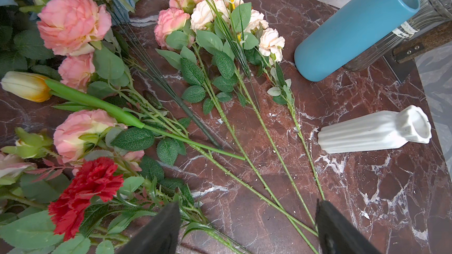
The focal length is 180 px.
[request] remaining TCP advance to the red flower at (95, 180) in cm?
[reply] about 6.6 centimetres
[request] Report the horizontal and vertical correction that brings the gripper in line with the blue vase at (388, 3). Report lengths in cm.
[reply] right: 20.3 centimetres, then up: 10.4 centimetres
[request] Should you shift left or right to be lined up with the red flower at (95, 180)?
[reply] left
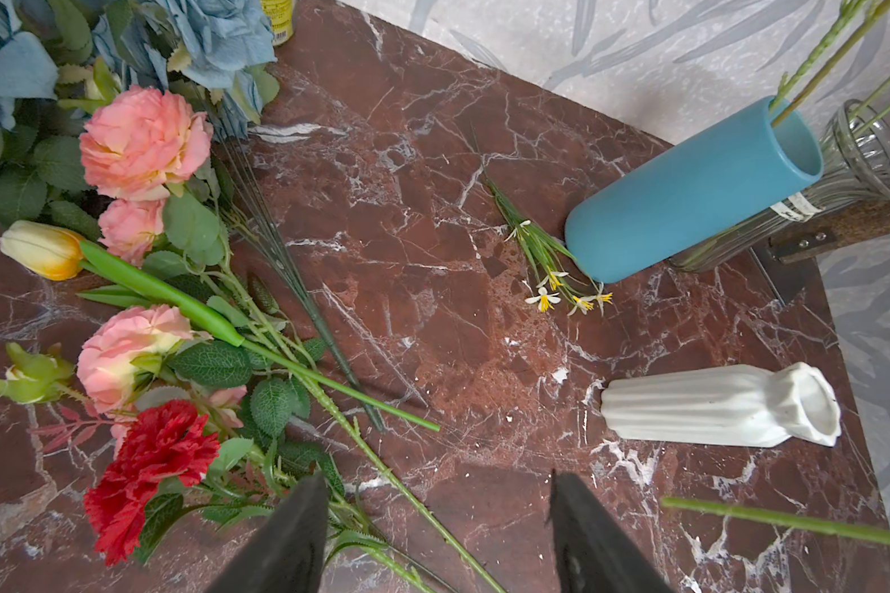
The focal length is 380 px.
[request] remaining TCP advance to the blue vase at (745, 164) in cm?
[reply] about 23.7 centimetres
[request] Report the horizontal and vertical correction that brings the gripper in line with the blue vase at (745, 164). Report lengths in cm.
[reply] right: 23.7 centimetres, then up: 3.0 centimetres
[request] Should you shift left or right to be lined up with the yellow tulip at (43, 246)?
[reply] left
